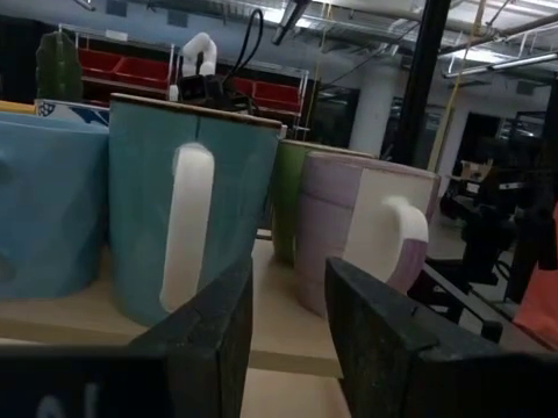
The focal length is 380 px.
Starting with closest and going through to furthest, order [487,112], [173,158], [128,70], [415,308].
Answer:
[415,308] < [173,158] < [128,70] < [487,112]

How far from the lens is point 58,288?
21.0cm

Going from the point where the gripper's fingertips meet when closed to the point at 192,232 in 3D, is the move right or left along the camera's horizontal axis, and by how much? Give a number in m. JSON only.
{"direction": "left", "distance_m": 0.040}

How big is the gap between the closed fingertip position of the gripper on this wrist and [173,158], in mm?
96

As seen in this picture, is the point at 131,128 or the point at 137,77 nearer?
the point at 131,128

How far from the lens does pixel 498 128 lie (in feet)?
14.529

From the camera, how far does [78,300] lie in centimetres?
21.3

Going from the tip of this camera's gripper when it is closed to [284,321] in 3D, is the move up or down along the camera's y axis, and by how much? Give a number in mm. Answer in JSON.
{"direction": "down", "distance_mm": 51}

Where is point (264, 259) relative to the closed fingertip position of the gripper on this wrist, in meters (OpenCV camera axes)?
(-0.018, 0.025, 0.229)

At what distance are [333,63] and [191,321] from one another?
4.659 m

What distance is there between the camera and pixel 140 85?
152.34 inches

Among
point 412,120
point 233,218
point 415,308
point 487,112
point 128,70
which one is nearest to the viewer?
point 415,308

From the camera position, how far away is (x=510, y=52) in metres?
4.224

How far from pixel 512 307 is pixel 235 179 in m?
3.243

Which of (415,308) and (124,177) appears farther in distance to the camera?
(124,177)

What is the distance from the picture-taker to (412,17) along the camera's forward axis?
3.847 meters

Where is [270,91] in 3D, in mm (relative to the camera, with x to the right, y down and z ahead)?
(-97, -1239, 3967)

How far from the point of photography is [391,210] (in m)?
0.210

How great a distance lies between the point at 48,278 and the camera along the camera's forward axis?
204mm

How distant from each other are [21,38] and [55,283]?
453.7 cm

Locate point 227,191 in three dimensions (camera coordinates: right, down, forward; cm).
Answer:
(-2.6, -0.9, 18.8)

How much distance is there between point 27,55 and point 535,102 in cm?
551.7

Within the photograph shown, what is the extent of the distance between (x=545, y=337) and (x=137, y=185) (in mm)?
3010

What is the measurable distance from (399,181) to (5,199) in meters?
0.208

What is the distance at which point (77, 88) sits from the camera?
2.021 ft

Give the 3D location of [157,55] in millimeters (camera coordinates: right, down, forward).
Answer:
(-1342, -1697, 4087)
